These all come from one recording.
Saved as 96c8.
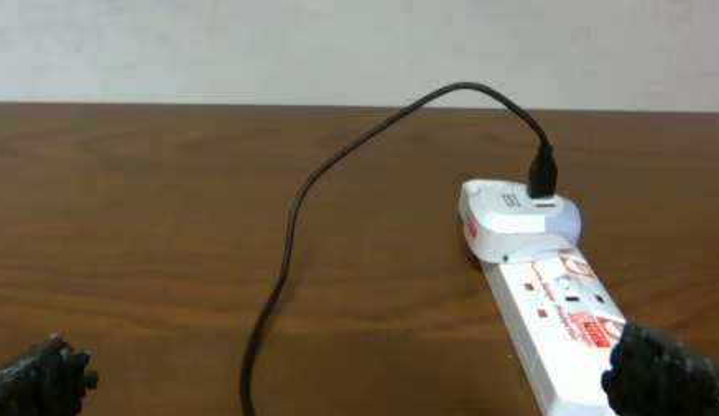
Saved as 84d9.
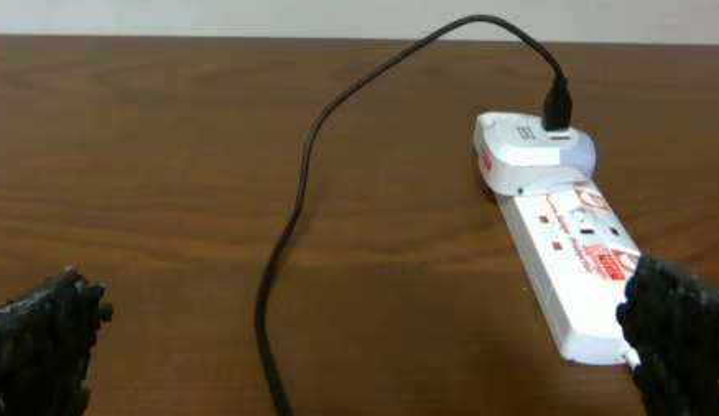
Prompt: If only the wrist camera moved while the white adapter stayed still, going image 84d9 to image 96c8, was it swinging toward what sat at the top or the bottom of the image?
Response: The top

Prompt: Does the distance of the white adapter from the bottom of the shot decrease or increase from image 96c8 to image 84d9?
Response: Increase

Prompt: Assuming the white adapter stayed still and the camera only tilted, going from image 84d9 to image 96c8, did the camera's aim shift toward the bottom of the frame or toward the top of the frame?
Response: Toward the top of the frame

